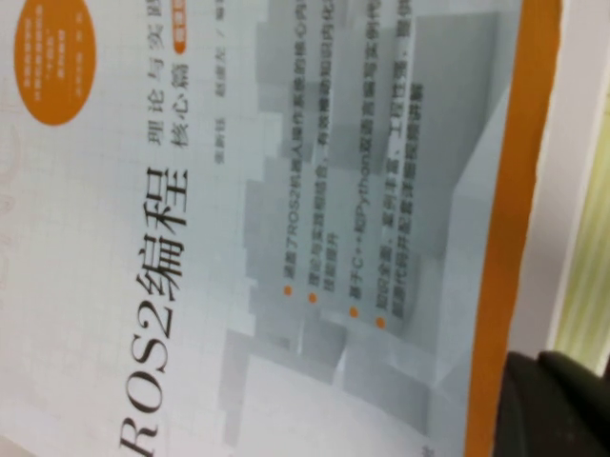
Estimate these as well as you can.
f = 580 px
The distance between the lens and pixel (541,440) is 8.4 cm.
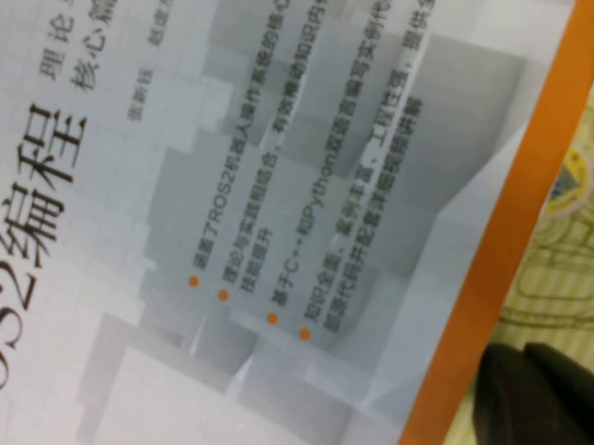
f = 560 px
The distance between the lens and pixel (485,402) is 11.2 cm.
